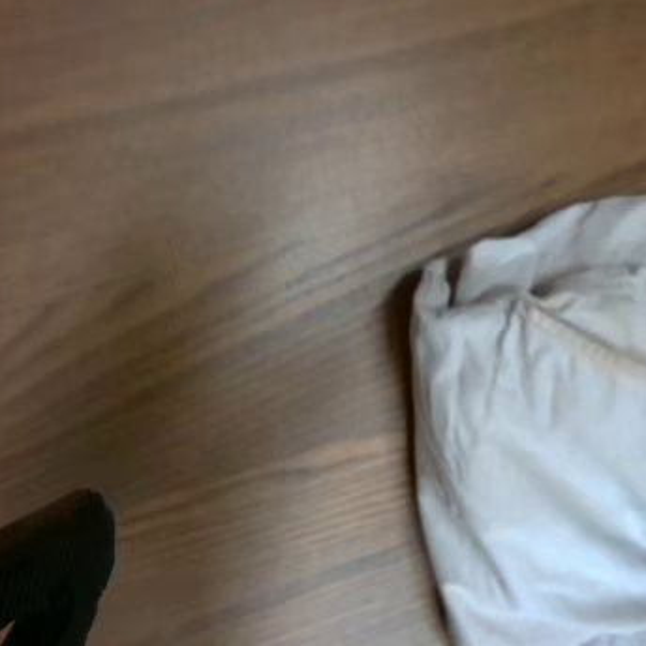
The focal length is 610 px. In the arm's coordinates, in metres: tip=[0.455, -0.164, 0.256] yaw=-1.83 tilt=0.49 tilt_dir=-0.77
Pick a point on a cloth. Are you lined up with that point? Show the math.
Cloth: pixel (620, 327)
Where the gripper would land: (290, 353)
Error right in the picture ≈ 0.186 m
Error up in the picture ≈ 0.016 m
Picture right, in the arm's axes = (cos(yaw), sin(yaw)) = (cos(-1.83), sin(-1.83)) = (-0.256, -0.967)
Picture up, in the arm's axes = (-sin(yaw), cos(yaw)) = (0.967, -0.256)
Move = error right × picture right + error up × picture up = 0.186 × (-0.256, -0.967) + 0.016 × (0.967, -0.256) = (-0.032, -0.184) m
Goal = tip + move = (0.455, -0.164) + (-0.032, -0.184) = (0.423, -0.348) m
Length of the move = √((-0.032)² + (-0.184)²) = 0.187 m
Lined up (within 0.02 m)? 0.187 ≥ 0.02, so no
